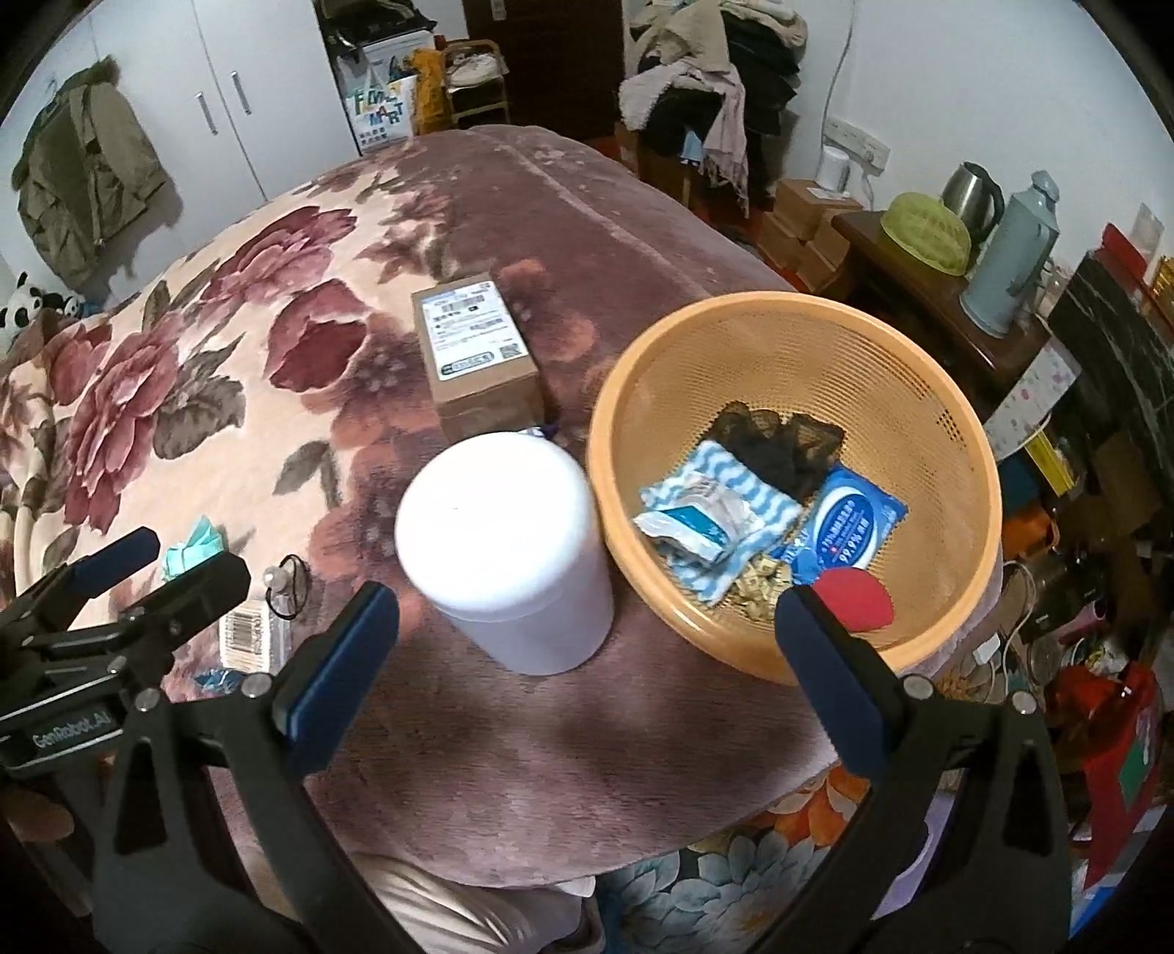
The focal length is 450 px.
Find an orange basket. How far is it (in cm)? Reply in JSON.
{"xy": [784, 352], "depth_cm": 33.6}
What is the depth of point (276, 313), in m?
0.56
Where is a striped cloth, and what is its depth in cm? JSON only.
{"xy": [711, 459], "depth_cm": 31.9}
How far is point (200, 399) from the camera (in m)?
0.49
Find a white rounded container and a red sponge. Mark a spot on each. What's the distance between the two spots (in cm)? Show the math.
White rounded container: pixel (499, 541), depth ≈ 19.6 cm
Red sponge: pixel (853, 594), depth ≈ 23.7 cm
Difference across the image ≈ 21.2 cm
Depth difference = 23.7 − 19.6 = 4.1 cm
Total distance = √(difference across the image² + depth difference²) = √(21.2² + 4.1²) = 21.6 cm
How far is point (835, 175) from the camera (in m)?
1.10
